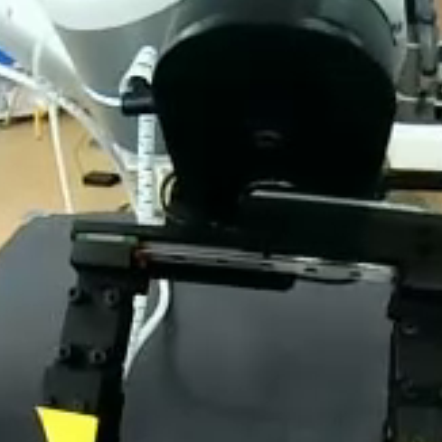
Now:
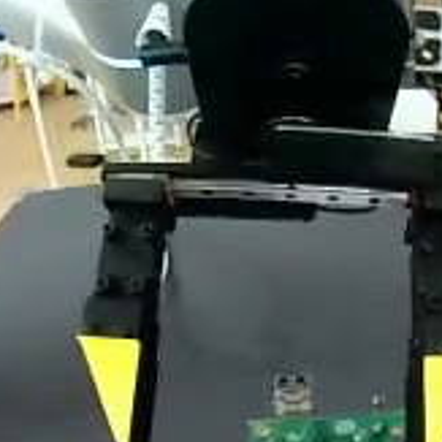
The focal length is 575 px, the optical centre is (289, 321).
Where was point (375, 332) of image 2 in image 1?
[372, 396]
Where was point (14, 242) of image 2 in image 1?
[16, 269]
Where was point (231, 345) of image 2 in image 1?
[226, 396]
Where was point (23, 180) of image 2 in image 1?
[34, 198]
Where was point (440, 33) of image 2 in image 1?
out of view
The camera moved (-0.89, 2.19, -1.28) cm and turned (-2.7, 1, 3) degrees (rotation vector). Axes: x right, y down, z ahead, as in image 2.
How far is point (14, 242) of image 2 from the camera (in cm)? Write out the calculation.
In image 1: (16, 269)
Lens distortion: too large to triangulate
Estimated depth ≈ 65.3 cm
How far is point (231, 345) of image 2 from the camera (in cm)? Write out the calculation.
In image 1: (226, 396)
Lens distortion: small
With the camera's turn undone = (226, 396) rotated by (2.7, -1, -3) degrees = (219, 372)
Parallax in y = 372 - 345 = 27 px
Pixels from centre = 372 - 321 = 51 px
Depth = (focal length · move down - pixels from centre · move ahead) / parallax = (575 · 2.19 - 51 · (-1.28)) / 27 = (1259.25 - (-65.28)) / 27 = 1324.53 / 27 = 49.1 cm
